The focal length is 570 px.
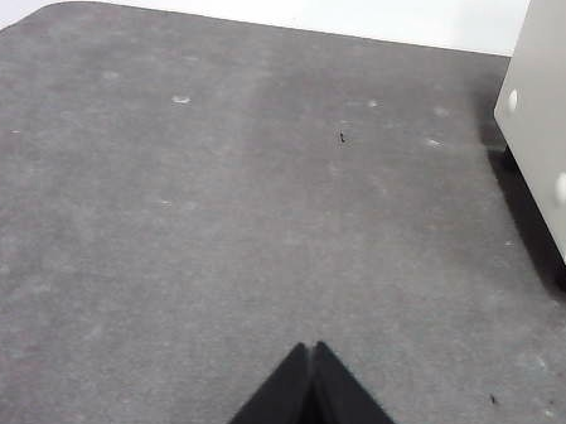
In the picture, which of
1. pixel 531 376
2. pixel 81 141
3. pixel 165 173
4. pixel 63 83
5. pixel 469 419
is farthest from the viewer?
pixel 63 83

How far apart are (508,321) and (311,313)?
0.109 metres

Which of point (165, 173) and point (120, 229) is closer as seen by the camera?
point (120, 229)

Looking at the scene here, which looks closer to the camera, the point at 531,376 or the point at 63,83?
the point at 531,376

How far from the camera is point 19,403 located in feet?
0.798

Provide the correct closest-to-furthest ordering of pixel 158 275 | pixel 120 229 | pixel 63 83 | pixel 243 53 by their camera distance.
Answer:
1. pixel 158 275
2. pixel 120 229
3. pixel 63 83
4. pixel 243 53

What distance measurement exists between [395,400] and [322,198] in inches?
6.61

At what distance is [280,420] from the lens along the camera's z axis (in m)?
0.088

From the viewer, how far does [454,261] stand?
0.348m

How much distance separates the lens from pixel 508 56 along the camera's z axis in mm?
709

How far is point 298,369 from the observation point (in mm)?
110

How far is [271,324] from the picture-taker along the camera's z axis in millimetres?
291

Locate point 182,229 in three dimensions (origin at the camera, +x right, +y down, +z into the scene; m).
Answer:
(-0.061, 0.010, 0.352)

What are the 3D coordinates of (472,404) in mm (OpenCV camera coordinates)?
(87, 89, 260)

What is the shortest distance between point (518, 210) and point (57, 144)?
336mm

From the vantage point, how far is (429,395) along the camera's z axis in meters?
0.262

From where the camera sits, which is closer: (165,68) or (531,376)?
(531,376)

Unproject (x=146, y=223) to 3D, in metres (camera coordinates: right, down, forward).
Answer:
(-0.082, 0.007, 0.353)

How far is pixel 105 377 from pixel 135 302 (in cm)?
4.8

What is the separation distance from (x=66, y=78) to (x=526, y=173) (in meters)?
0.394

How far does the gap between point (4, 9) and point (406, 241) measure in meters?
0.616

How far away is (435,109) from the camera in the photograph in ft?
1.789

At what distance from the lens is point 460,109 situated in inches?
21.70
